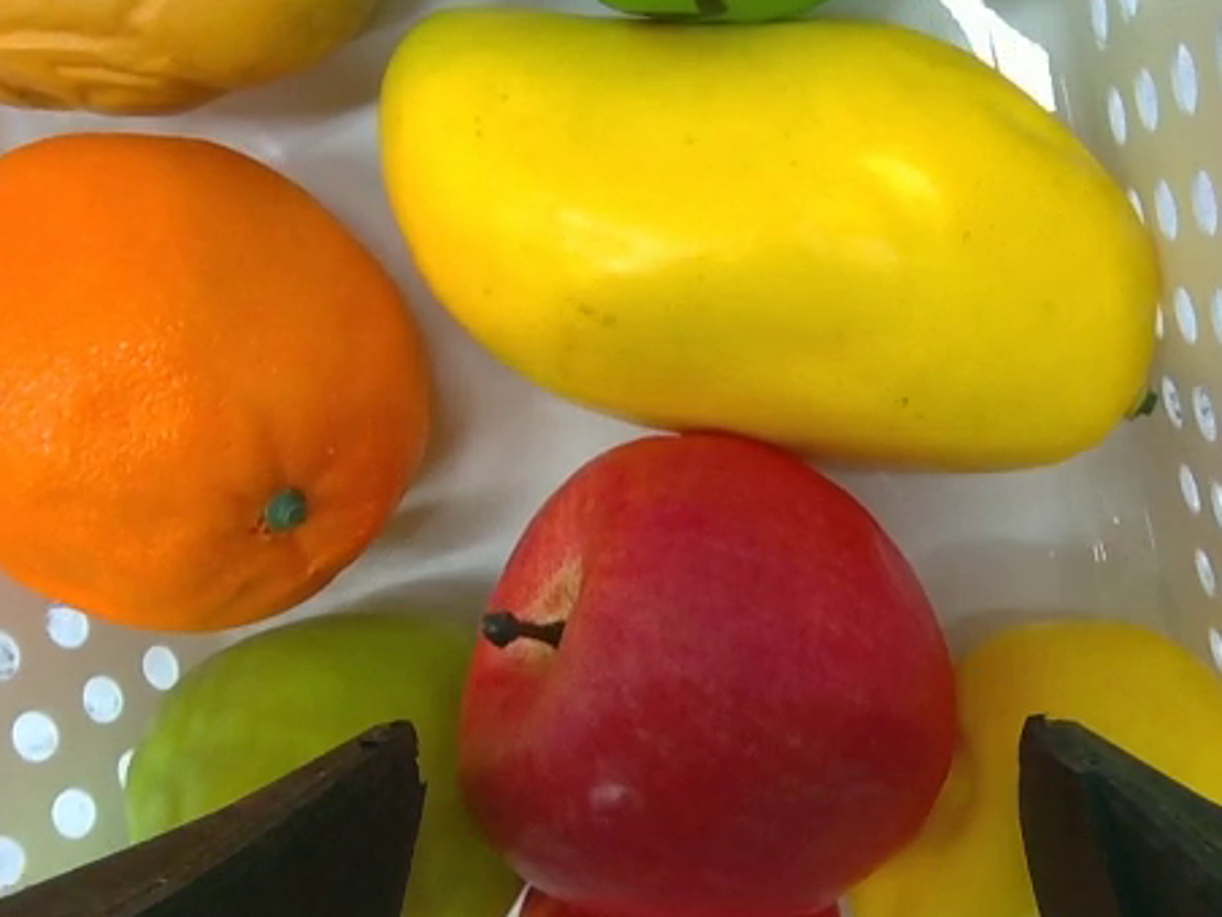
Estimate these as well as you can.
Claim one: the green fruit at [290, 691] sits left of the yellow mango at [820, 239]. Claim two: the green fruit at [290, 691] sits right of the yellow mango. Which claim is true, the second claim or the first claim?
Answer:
The first claim
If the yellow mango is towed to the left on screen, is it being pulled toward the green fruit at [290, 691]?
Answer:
Yes
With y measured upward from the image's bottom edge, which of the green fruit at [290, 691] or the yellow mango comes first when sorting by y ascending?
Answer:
The green fruit
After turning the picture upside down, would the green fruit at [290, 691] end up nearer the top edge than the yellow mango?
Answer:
Yes
